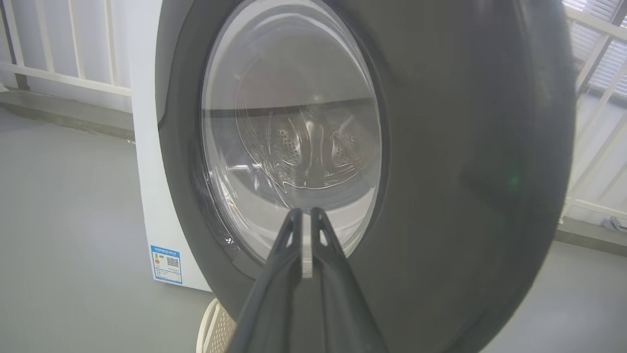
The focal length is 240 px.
Checking: how far is point (540, 312) from my camera right now?
81.6 cm from the camera.
does point (152, 316) sit closer to the lens than point (71, 106) does
Yep.
Which is at less depth: point (585, 230) or point (75, 64)?
Point (75, 64) is nearer the lens.
Who is nearer to the camera, point (78, 86) or point (112, 216)?
Should be point (112, 216).
